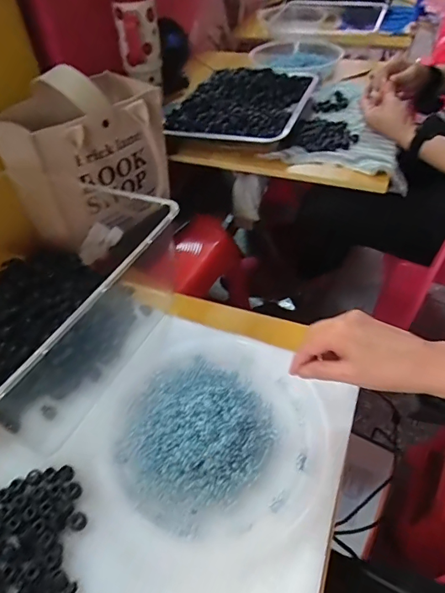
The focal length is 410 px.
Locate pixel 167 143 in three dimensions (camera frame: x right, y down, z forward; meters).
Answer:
(-0.109, -0.300, 0.806)

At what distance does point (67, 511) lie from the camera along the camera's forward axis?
0.414 metres

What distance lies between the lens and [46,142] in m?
0.613

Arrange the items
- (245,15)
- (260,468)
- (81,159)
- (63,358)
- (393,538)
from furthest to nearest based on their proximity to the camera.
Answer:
(245,15), (393,538), (81,159), (63,358), (260,468)

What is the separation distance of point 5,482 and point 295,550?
305mm

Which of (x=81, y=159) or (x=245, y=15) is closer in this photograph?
(x=81, y=159)

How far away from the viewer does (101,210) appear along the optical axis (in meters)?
0.727

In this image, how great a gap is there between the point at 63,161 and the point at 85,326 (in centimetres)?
27.7

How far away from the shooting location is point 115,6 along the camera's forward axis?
844 mm

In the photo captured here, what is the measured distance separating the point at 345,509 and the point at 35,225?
0.728m

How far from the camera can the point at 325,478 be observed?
1.393ft

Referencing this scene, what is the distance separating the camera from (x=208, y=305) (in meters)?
0.608

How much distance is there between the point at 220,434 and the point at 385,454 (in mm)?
450

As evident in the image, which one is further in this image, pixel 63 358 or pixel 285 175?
pixel 285 175

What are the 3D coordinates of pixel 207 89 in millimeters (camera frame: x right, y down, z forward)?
(-33, -444, 884)

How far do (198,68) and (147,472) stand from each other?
1.054m

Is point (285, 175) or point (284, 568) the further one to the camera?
point (285, 175)

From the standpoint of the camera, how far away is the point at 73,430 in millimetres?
471

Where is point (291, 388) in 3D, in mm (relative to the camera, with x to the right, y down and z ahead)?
(84, 112, 500)

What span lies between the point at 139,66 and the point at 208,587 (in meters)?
0.967

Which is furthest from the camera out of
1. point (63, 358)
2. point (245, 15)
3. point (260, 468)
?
point (245, 15)

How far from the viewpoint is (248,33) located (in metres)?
1.502

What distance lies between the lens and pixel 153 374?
20.24 inches
